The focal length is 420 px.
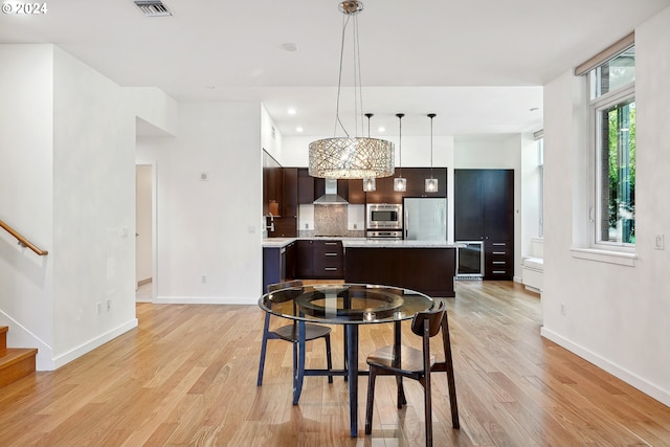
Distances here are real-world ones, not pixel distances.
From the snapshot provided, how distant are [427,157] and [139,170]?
554 centimetres

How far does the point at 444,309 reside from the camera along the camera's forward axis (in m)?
2.24

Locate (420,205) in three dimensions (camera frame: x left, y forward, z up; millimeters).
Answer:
(-1650, 8031, 344)

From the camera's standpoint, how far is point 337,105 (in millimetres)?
5918

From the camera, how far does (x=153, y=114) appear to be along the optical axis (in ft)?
16.8

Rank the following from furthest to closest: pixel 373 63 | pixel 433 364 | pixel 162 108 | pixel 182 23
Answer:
pixel 162 108, pixel 373 63, pixel 182 23, pixel 433 364

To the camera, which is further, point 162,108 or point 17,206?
point 162,108

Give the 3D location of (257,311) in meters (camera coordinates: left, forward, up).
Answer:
(1.02, 5.43, -1.15)

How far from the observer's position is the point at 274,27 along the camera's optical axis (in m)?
3.03

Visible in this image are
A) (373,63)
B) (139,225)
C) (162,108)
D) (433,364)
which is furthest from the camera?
(139,225)

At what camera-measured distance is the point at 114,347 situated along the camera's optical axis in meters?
3.94

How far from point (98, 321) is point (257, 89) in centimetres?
322

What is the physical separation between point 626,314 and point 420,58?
8.50 feet

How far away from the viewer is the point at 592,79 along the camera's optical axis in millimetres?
3773

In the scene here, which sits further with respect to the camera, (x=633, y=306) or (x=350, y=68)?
(x=350, y=68)

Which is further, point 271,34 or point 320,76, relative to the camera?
point 320,76

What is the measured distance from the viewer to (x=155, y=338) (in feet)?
13.8

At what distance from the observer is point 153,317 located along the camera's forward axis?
511cm

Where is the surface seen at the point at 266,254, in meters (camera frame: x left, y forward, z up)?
(0.99, 5.98, -0.45)

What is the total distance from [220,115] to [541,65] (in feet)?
13.5

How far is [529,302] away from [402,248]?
1.99 metres

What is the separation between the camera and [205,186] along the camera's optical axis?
5918 mm

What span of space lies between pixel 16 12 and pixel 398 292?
321 centimetres
